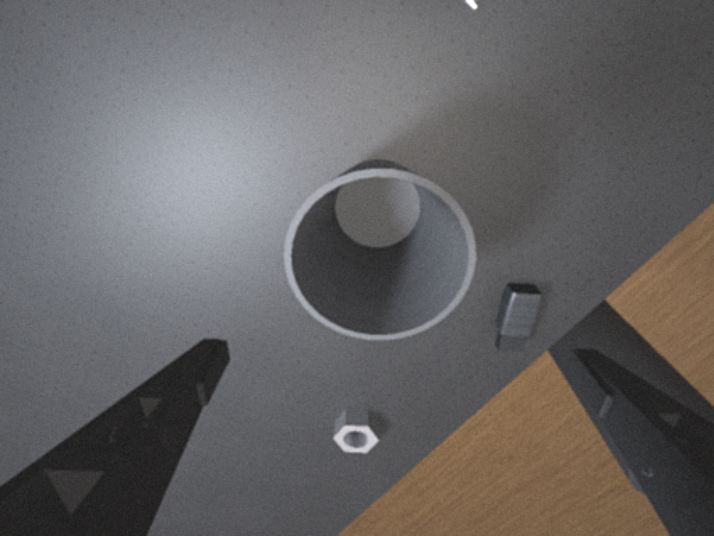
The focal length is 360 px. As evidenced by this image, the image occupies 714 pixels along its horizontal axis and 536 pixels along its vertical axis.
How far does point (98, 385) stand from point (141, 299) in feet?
0.35

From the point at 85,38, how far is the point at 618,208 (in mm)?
305

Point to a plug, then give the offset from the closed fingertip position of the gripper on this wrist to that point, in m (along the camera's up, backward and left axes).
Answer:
(516, 316), offset (-0.007, -0.133, -0.092)

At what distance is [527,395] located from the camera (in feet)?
4.71

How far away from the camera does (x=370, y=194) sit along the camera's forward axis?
21.4cm

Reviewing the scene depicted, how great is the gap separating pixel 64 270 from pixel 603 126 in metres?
0.35

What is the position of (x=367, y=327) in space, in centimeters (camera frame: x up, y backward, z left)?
(-2.8, -17.5, -0.5)

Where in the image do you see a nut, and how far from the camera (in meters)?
(356, 423), 0.291 meters

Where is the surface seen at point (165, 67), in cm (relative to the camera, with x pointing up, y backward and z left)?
(10.5, -19.1, 10.0)

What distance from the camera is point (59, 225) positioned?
236 mm

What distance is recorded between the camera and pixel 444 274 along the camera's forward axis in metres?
0.17

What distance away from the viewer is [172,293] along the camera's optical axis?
25.7 cm

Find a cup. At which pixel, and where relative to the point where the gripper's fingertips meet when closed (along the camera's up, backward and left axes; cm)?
(380,253), offset (3.3, -12.1, -0.3)

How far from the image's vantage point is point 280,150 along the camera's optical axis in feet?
0.68

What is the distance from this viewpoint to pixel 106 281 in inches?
10.03

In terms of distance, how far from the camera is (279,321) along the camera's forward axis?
265 millimetres

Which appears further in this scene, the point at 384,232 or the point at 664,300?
the point at 664,300

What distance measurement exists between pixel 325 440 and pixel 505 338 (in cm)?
18.3

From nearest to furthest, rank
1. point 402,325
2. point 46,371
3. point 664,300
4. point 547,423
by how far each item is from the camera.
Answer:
point 402,325 < point 46,371 < point 664,300 < point 547,423

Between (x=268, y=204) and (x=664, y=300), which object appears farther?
(x=664, y=300)
